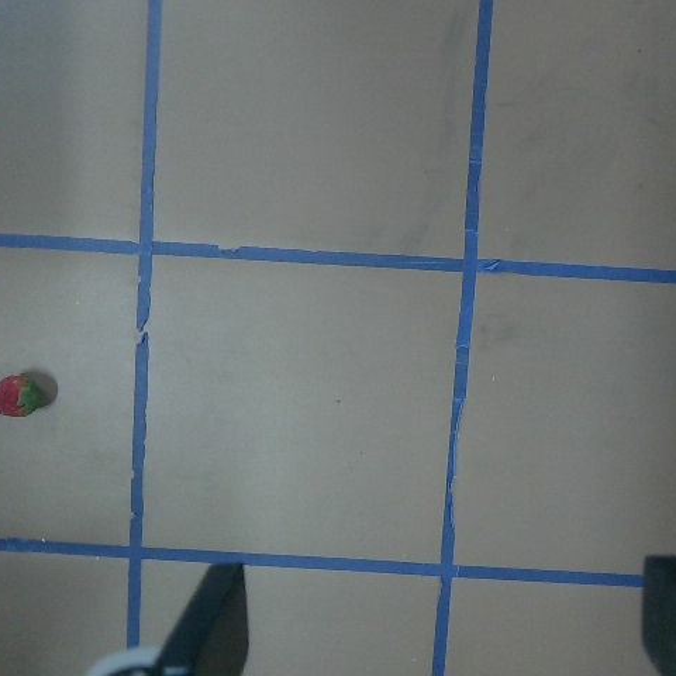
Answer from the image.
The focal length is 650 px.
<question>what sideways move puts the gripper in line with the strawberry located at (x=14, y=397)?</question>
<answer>Left 28.6 centimeters.</answer>
